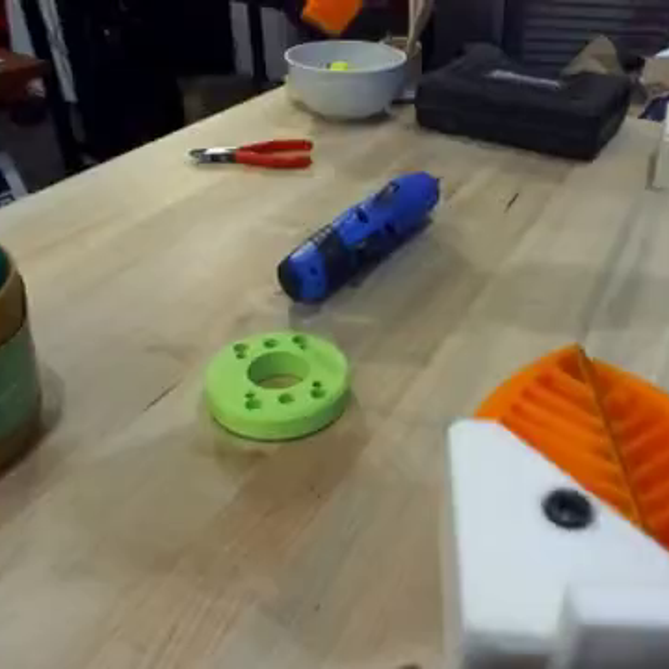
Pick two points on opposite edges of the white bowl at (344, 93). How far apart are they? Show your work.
Physical span: about 14.2 cm
Edge pixels: (288, 79), (404, 79)
Span in pixels = 404 - 288 = 116 px
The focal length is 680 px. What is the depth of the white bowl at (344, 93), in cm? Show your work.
Distance = focal length * physical span / span in pixels = 680 * 14.2 / 116 = 83.2 cm
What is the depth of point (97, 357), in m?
0.460
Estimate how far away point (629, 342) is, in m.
0.496
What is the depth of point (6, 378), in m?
0.350
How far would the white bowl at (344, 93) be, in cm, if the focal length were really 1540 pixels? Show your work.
Distance = focal length * physical span / span in pixels = 1540 * 14.2 / 116 = 188.5 cm
